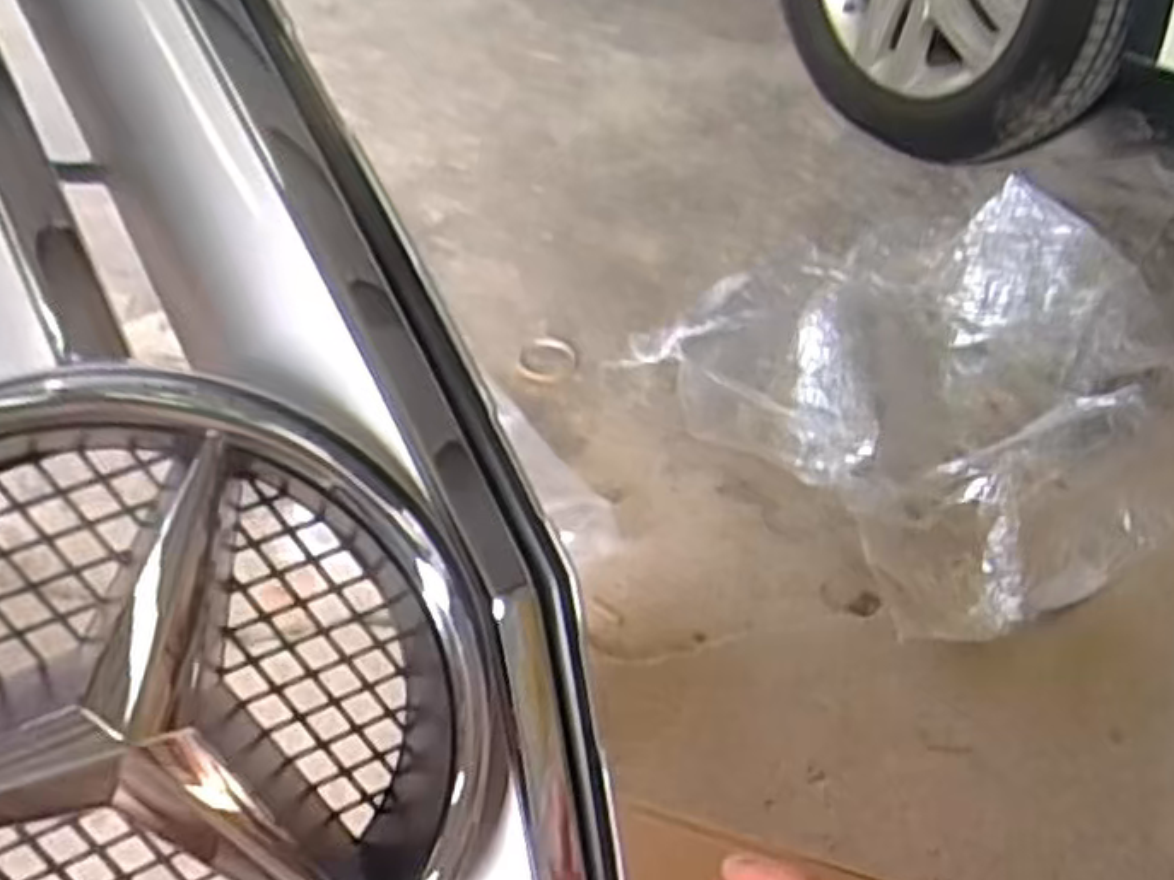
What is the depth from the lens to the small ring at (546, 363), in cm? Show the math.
Edge pixels: (516, 360), (577, 360)
Physical size parallel to the image plane ~ 8.4 cm
Size in pixels = 577 - 516 = 61 px
Focal length ~ 1100 px
Depth = focal length * physical size / size in pixels = 1100 * 8.4 / 61 = 151.5 cm
